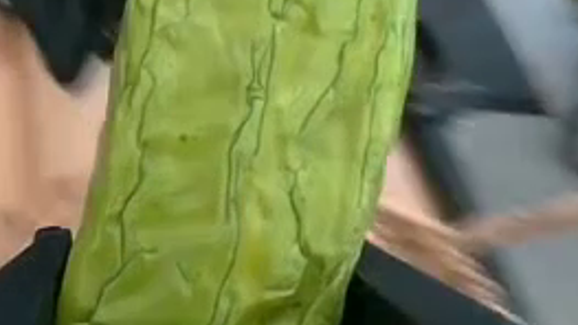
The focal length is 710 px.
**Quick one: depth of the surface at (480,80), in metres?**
It's 2.450 m away.

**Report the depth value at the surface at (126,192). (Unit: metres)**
It's 0.080 m away.

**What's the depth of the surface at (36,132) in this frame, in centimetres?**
54.3 cm.

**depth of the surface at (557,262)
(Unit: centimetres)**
Maybe 213.2 cm.

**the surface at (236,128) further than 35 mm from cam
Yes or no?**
yes

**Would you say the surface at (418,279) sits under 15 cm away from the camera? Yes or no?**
yes

